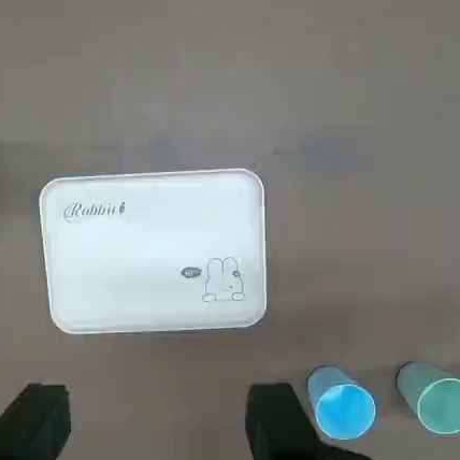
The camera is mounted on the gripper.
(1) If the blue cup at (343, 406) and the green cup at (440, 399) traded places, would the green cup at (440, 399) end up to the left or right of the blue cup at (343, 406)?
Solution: left
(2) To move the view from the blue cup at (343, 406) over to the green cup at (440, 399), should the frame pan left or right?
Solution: right
